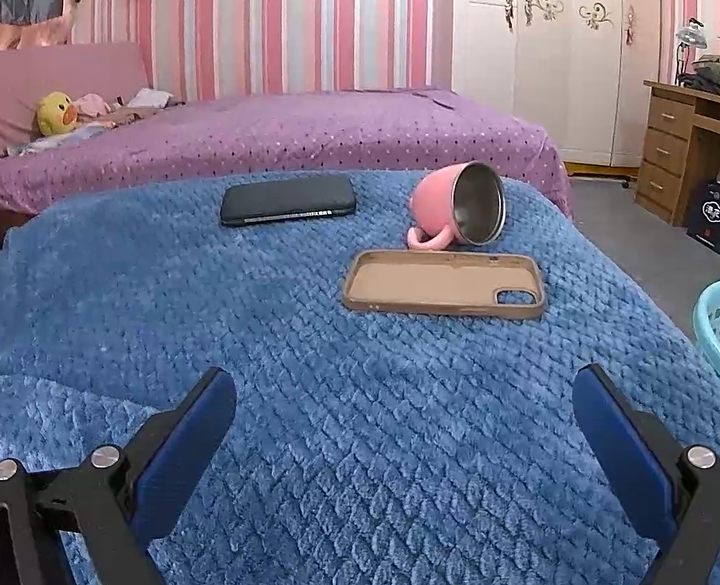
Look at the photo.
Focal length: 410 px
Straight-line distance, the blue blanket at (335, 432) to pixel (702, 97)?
2.168 m
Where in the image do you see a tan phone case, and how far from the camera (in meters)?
(442, 283), 0.315 m
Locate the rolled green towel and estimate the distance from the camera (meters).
Not in frame
